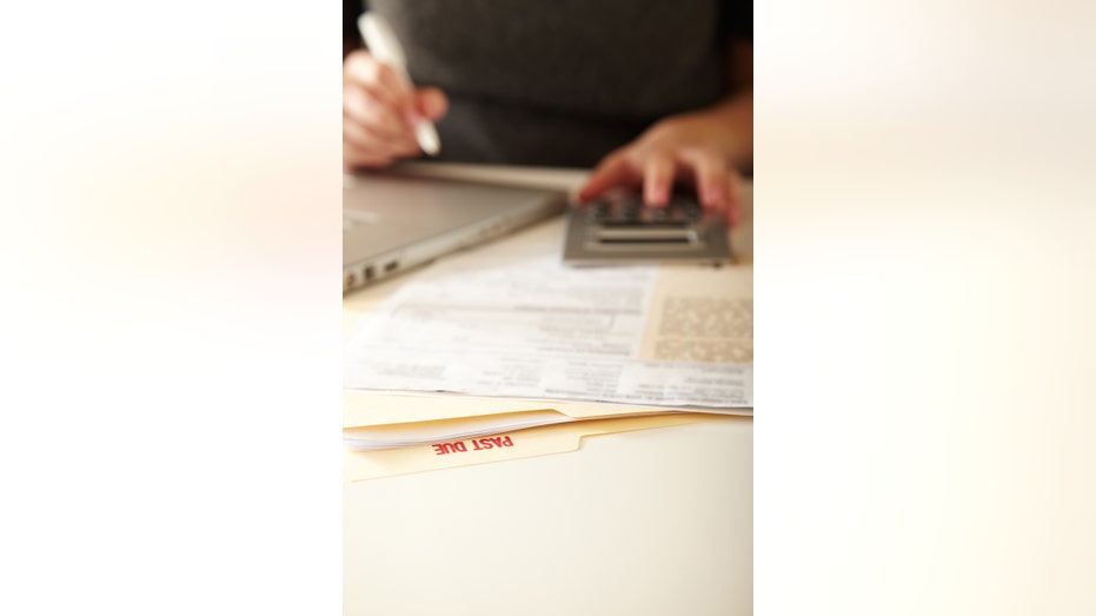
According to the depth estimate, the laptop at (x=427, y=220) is 34.9 inches from the camera.
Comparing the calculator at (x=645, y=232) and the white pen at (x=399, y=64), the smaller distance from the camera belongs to the calculator.
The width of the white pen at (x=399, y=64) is 0.4 inches.
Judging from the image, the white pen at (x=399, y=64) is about 5.5 inches long.
